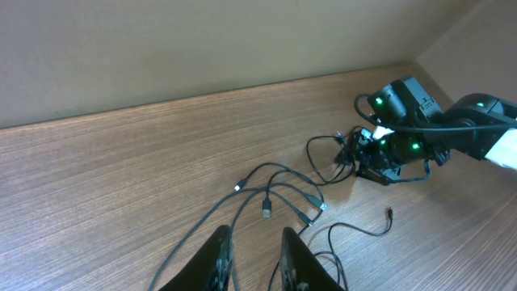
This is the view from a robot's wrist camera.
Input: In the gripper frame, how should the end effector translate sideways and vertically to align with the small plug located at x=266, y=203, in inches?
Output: 0.6 to the right, then 8.7 down
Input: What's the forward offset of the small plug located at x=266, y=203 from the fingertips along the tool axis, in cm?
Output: 30.0
